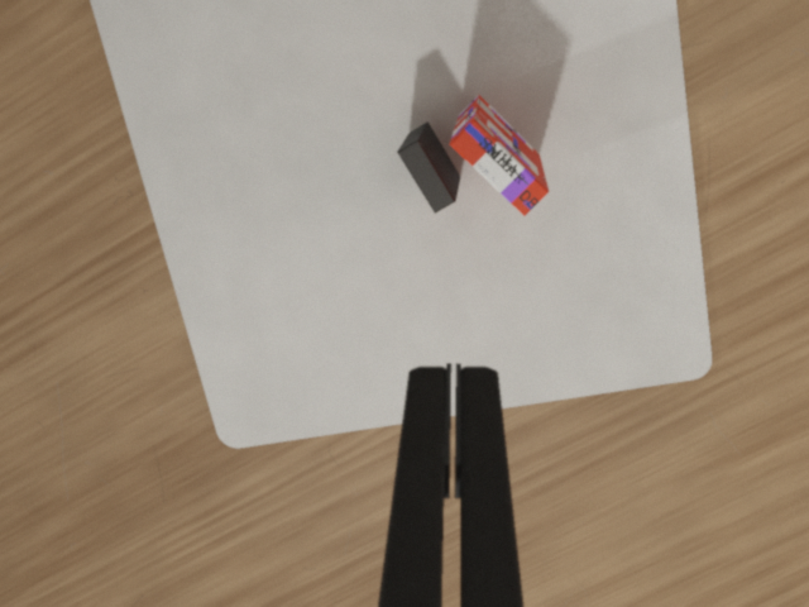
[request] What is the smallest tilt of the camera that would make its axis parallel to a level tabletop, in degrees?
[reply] 70
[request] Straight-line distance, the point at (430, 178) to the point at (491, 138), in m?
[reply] 0.05
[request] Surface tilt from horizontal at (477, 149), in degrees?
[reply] 0
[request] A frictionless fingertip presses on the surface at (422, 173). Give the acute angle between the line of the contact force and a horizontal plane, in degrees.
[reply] 90
